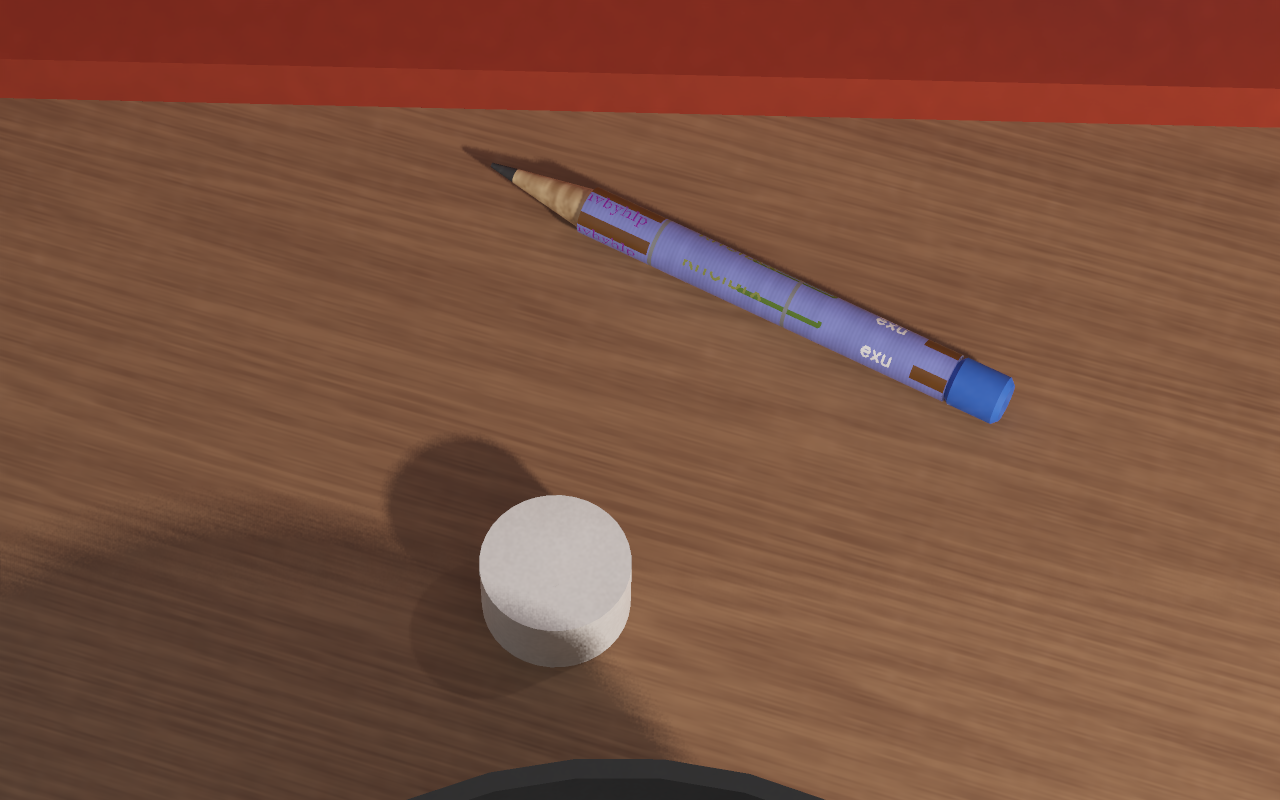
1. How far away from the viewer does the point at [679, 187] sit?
The point at [679, 187] sits about 52.1cm away.
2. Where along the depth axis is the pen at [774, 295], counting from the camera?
The camera is 50.0cm from the pen at [774, 295].
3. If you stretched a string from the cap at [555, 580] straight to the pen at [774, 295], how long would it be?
~7.0cm
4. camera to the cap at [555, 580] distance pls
The depth is 46.5cm.
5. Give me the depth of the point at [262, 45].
Estimated at 52.1cm.
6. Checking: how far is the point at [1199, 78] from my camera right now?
Around 52.0cm.
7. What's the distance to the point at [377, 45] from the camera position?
It's roughly 52.2cm from the lens.
